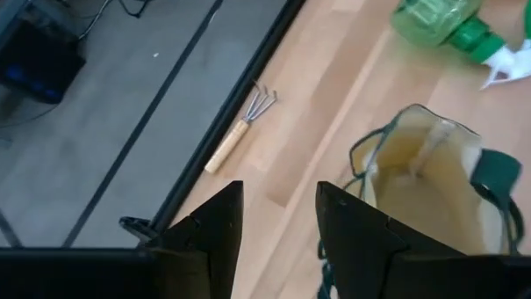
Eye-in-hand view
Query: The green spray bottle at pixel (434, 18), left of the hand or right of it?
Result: Right.
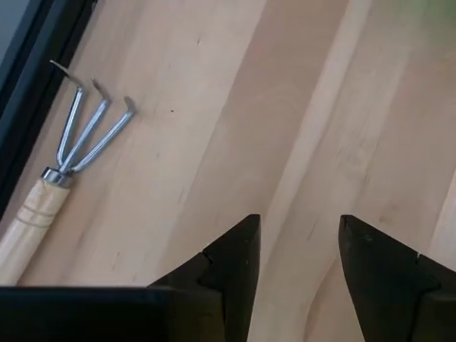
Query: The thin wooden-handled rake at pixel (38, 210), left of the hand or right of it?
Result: Left.
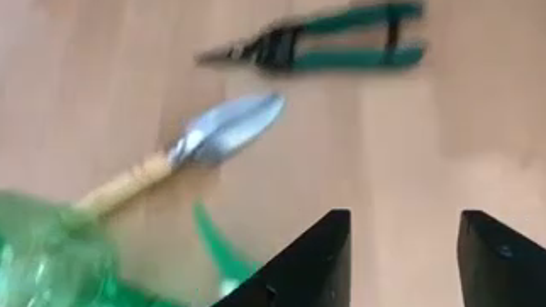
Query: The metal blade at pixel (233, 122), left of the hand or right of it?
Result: Left.
